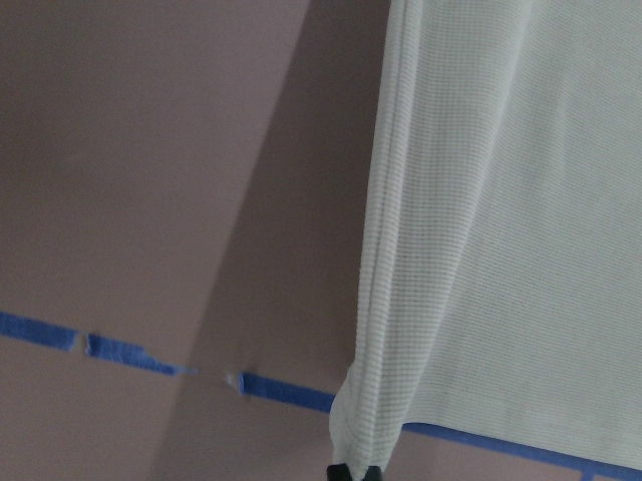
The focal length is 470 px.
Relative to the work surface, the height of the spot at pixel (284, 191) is 0.0 centimetres.
